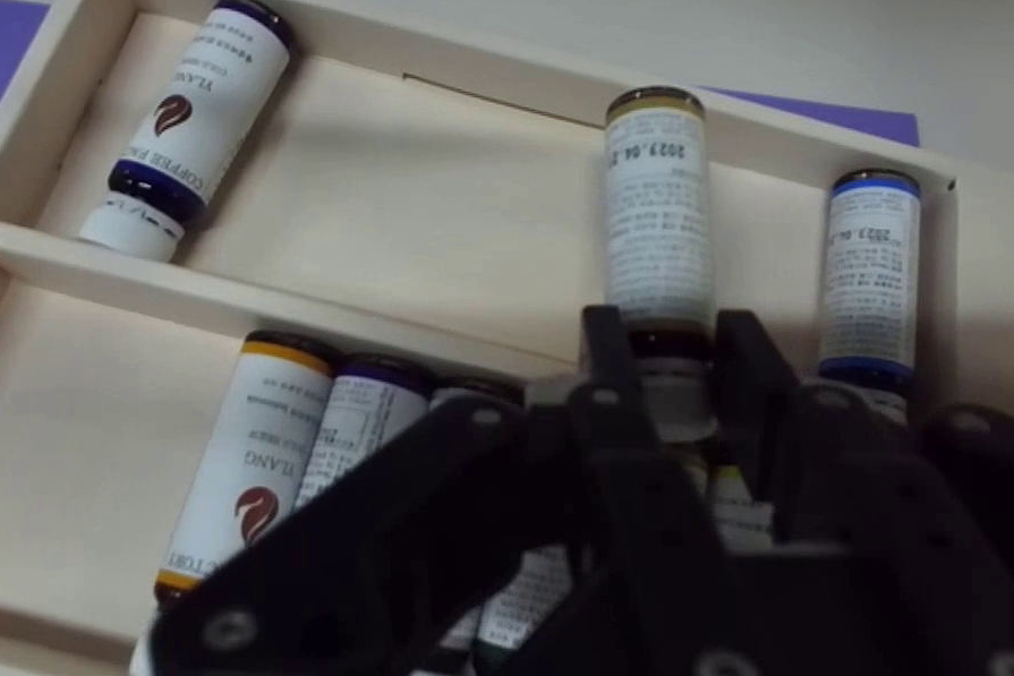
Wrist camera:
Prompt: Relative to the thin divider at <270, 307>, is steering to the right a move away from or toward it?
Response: Away from

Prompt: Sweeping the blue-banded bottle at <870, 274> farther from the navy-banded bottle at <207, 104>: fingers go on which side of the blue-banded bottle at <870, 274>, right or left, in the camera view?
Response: Left

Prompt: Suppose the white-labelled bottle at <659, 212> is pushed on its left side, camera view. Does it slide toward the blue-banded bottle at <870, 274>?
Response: Yes

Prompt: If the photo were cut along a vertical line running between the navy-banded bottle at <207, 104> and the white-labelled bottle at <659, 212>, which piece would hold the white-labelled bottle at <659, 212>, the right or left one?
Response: Right

